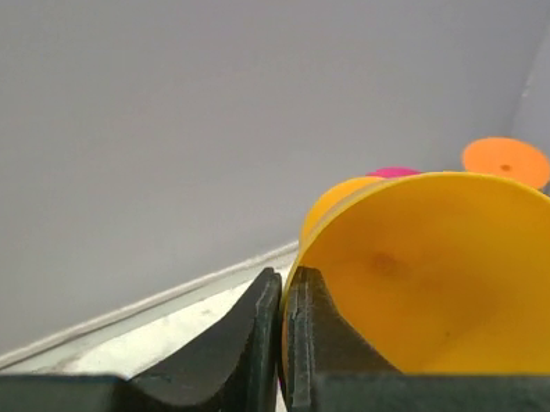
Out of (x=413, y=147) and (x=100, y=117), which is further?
(x=413, y=147)

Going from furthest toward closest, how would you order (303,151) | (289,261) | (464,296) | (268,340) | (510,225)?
(289,261), (303,151), (464,296), (510,225), (268,340)

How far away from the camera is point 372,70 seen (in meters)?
0.736

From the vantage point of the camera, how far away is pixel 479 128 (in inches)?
37.23

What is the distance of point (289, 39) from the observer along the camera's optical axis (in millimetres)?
643

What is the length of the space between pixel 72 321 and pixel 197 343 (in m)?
0.707

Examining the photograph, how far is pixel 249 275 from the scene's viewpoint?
0.814 metres

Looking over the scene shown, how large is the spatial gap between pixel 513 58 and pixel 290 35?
0.445 meters

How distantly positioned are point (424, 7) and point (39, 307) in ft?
2.064

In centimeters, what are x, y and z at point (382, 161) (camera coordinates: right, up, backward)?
(17.3, 7.1, -86.4)

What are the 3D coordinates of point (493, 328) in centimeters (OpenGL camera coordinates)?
(7.3, -4.1, -17.7)

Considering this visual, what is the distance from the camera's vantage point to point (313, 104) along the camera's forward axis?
720 millimetres

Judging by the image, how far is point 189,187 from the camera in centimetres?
70.1

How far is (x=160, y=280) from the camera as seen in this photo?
77.6cm

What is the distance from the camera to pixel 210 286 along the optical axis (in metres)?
0.798

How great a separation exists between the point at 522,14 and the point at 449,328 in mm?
792

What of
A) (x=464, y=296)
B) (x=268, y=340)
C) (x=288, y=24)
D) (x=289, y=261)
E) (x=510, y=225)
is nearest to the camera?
(x=268, y=340)

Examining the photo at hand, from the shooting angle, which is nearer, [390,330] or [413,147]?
[390,330]

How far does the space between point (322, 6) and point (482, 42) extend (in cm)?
31.6

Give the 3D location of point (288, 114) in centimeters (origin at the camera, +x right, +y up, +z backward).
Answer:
(1.8, 11.9, -70.9)

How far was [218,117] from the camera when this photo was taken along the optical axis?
0.659 m

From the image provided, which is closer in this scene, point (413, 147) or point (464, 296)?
point (464, 296)

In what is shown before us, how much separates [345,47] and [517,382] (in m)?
0.695
